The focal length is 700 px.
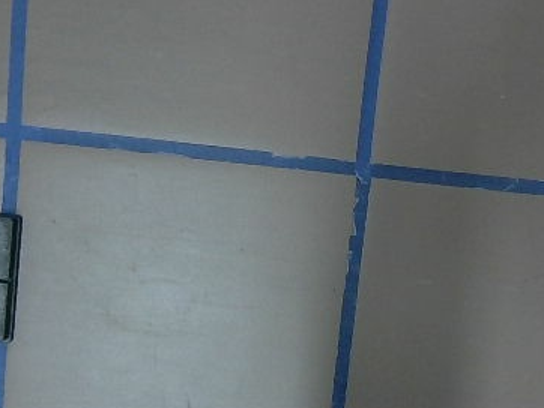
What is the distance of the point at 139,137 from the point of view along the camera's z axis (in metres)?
0.485

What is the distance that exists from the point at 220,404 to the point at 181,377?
0.034m

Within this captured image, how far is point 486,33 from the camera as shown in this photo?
0.475 meters

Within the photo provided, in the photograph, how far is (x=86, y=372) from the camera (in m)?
0.495

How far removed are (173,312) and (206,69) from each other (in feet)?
0.558

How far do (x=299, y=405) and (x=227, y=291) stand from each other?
0.320 ft

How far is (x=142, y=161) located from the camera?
1.593ft

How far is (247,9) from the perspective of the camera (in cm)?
47.8

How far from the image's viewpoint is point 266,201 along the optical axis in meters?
0.485

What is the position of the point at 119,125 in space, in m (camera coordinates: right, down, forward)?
(-0.104, -0.054, 0.485)

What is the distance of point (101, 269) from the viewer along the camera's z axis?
49.1cm

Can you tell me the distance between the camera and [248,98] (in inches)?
18.96

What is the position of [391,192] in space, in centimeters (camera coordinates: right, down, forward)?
(8.3, -0.8, 48.2)

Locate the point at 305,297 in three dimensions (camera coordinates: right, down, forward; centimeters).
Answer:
(2.4, 6.6, 48.8)

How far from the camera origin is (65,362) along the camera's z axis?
0.495 m

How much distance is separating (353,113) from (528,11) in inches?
5.36

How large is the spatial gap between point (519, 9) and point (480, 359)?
0.800 ft

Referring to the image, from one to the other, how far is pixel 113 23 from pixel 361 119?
179 mm
